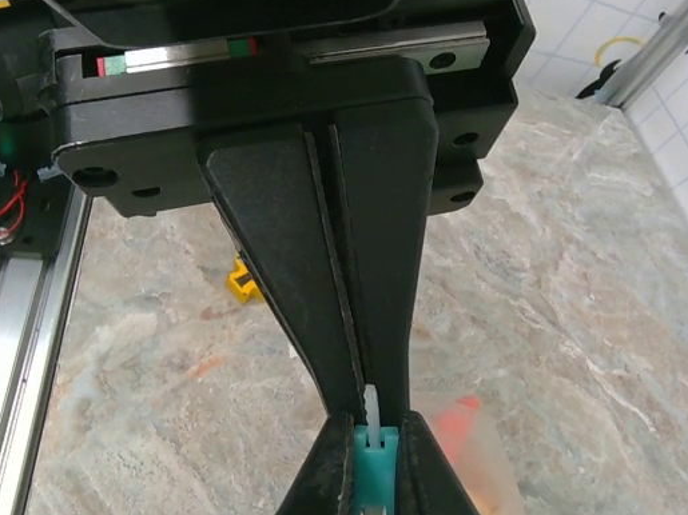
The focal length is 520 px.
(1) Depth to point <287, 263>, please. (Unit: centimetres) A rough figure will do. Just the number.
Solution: 10
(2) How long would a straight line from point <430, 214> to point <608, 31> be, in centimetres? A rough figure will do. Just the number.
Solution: 77
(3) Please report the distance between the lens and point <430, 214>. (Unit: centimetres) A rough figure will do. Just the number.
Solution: 16
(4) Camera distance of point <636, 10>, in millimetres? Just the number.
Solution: 723
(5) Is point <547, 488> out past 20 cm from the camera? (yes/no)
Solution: yes
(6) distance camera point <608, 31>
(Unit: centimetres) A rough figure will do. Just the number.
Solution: 75
